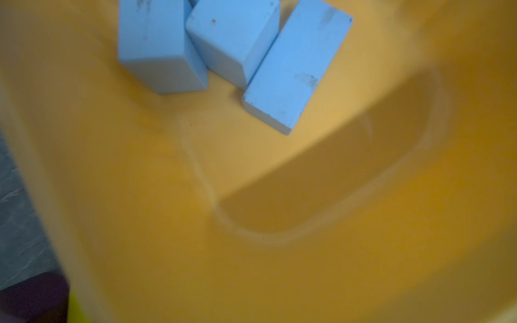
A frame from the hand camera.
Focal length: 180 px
The alignment correction needed for the light-blue block located at <289, 73> in the tool frame is 1 inch to the right and 3 inches up.
